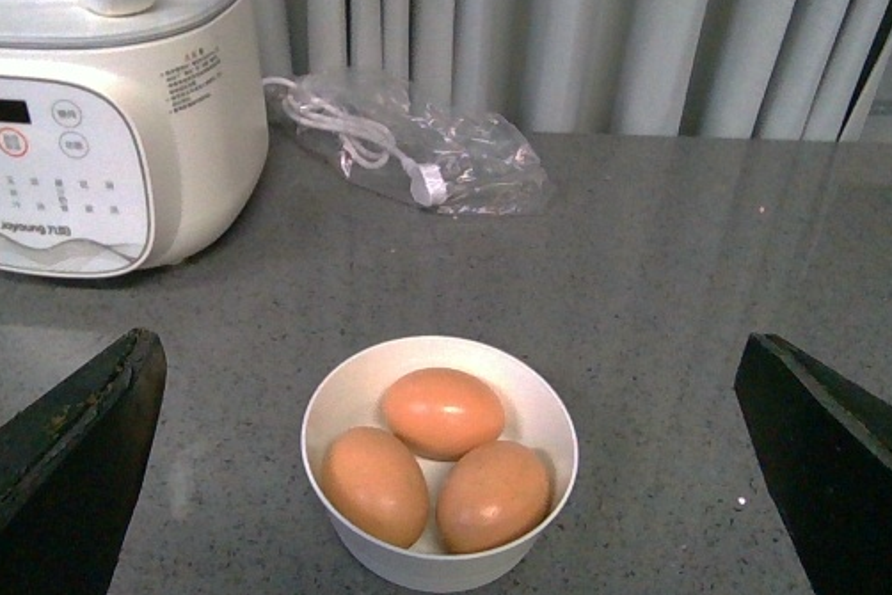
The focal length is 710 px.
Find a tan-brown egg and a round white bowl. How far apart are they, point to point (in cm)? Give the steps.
Tan-brown egg: pixel (441, 411), depth ≈ 32.0 cm
Round white bowl: pixel (347, 398), depth ≈ 33.7 cm
Difference in the image plane ≈ 4.3 cm
Depth difference = 33.7 - 32.0 = 1.7 cm
Distance = √(difference in the image plane² + depth difference²) = √(4.3² + 1.7²) = 4.6 cm
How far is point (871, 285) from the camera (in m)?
0.472
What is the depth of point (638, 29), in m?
0.643
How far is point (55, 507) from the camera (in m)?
0.075
